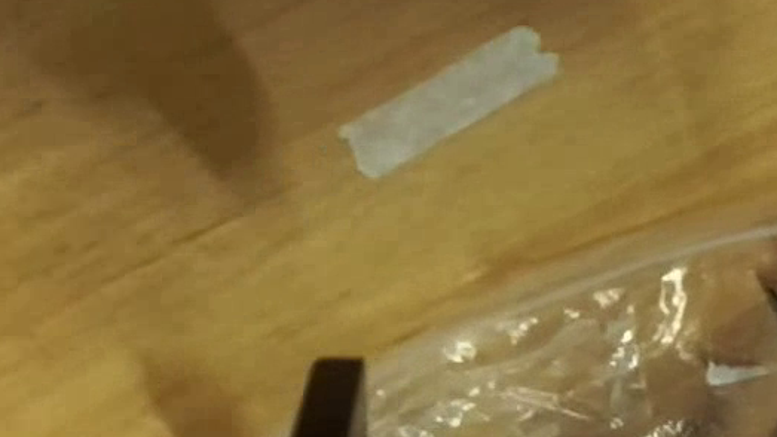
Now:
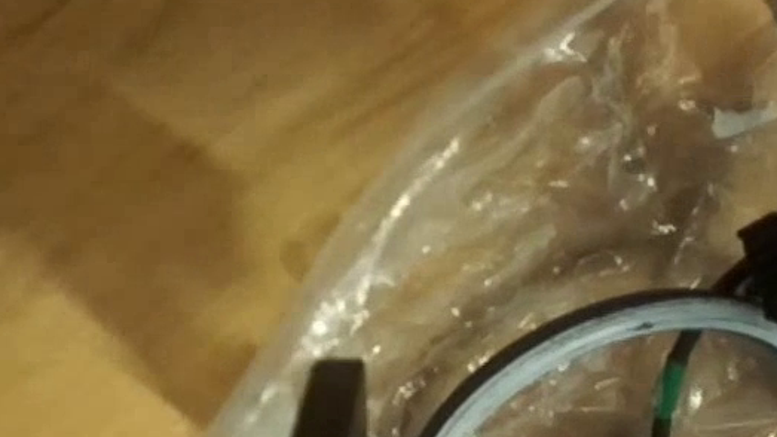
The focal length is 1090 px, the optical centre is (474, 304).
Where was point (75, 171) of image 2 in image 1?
[197, 334]
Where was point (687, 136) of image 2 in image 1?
[683, 379]
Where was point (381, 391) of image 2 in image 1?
out of view
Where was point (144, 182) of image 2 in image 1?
[245, 348]
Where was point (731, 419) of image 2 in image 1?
out of view
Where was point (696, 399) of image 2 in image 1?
out of view
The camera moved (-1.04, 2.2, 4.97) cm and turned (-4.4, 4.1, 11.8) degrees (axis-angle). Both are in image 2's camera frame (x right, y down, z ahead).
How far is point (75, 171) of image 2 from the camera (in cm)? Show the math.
Same point in image 1: (197, 334)
Lens distortion: small
With the camera's turn undone = (197, 334) rotated by (4.4, -4.1, -11.8) degrees = (117, 316)
Shift in y = 316 − 171 = 145 px
Pixels from centre = 316 − 304 = 12 px
Depth = (focal length × move down − pixels from centre × move ahead) ÷ shift = (1090 × 2.2 − 12 × 4.97) ÷ 145 = (2398 − 59.64) ÷ 145 = 2338.36 ÷ 145 = 16.1 cm
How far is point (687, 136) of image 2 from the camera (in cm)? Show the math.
Same point in image 1: (683, 379)
Lens distortion: small
With the camera's turn undone = (683, 379) rotated by (4.4, -4.1, -11.8) degrees = (606, 260)
Shift in y = 260 − 136 = 124 px
Pixels from centre = 260 − 304 = -44 px
Depth = (focal length × move down − pixels from centre × move ahead) ÷ shift = (1090 × 2.2 − (-44) × 4.97) ÷ 124 = (2398 − (-218.68)) ÷ 124 = 2616.68 ÷ 124 = 21.1 cm
